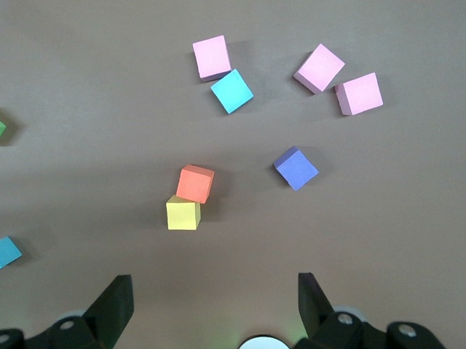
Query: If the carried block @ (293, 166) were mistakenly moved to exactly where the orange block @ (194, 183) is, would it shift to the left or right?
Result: left
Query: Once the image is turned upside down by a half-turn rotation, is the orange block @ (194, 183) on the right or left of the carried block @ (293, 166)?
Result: right
